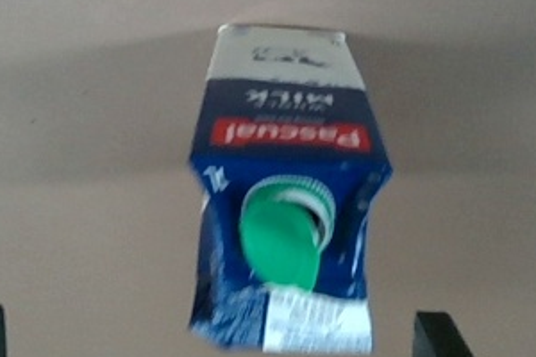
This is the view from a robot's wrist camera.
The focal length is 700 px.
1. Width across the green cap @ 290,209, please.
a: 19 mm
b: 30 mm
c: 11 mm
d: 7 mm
b
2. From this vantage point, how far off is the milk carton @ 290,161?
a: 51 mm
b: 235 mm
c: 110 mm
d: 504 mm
b
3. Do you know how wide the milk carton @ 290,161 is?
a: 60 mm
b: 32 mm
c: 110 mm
a
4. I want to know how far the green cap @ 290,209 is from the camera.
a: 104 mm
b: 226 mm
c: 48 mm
b
